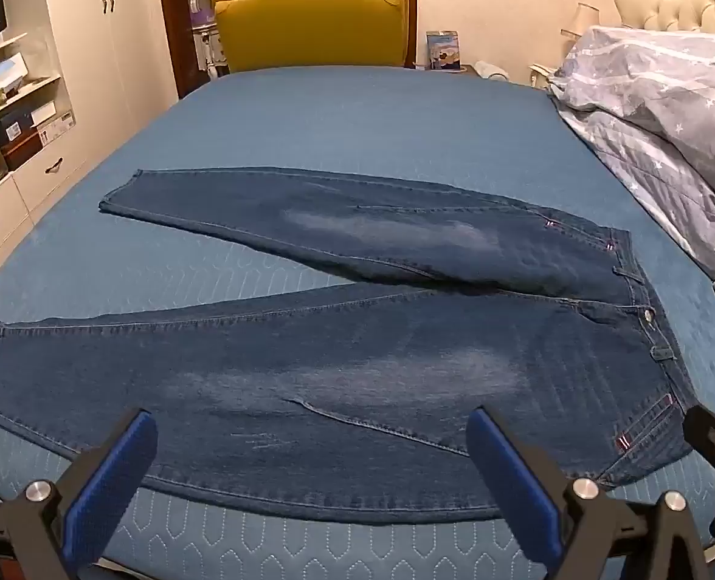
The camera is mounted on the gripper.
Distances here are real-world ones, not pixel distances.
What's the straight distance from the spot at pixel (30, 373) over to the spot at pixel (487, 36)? about 100.3 inches
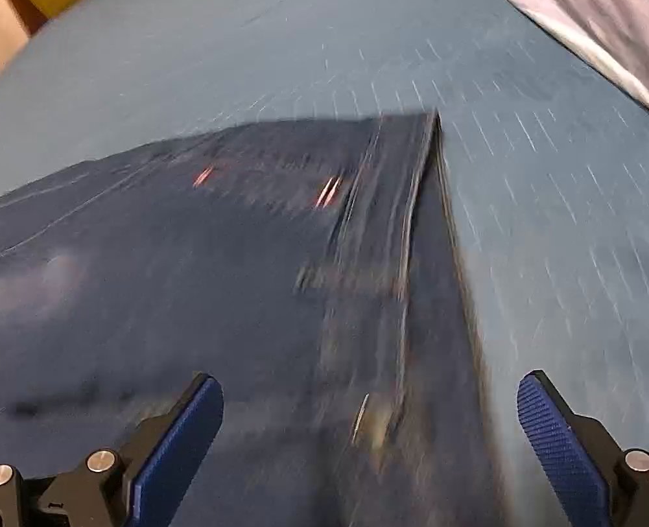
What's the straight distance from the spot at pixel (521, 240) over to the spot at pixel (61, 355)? about 12.4 inches
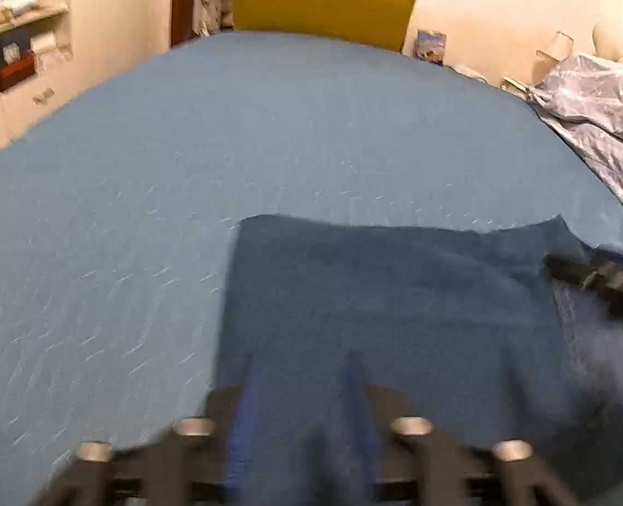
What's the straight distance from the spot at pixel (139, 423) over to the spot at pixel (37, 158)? about 15.9 inches
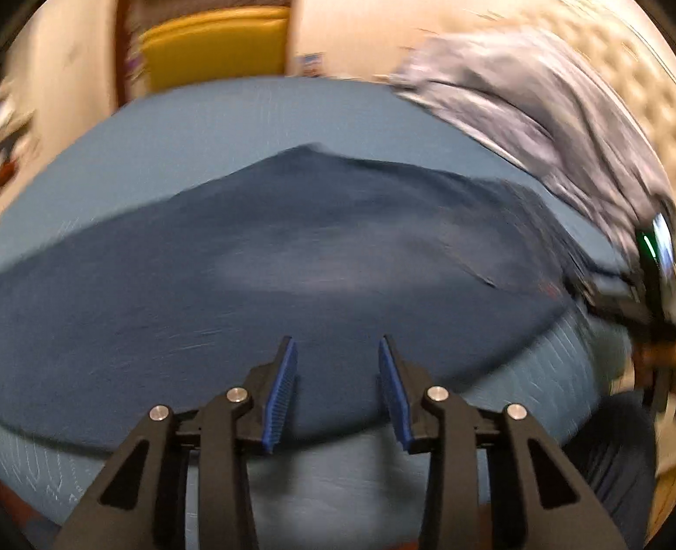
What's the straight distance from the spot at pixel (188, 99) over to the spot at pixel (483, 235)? about 38.3 inches
